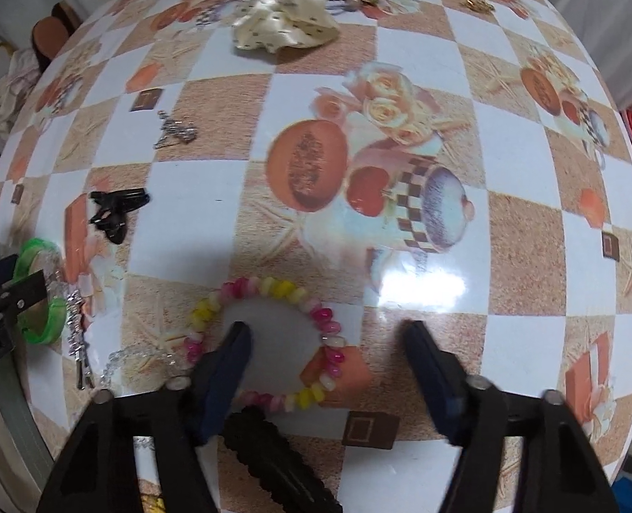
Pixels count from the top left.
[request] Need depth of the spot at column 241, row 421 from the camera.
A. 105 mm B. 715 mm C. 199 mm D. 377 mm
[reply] A.
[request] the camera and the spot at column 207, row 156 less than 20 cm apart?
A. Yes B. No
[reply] A.
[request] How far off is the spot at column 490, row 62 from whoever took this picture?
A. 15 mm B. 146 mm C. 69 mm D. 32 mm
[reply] B.
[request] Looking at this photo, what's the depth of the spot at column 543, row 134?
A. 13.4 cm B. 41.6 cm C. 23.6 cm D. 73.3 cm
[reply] A.
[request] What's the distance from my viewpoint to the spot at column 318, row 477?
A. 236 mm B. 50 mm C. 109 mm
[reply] C.
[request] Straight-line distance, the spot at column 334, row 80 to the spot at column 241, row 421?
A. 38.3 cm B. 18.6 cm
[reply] B.
